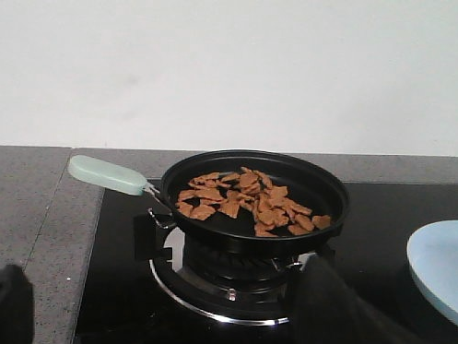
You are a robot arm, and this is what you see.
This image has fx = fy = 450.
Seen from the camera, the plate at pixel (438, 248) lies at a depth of 0.47 metres.
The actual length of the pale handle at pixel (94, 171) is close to 0.07 metres.
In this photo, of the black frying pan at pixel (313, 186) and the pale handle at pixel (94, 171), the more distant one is the black frying pan.
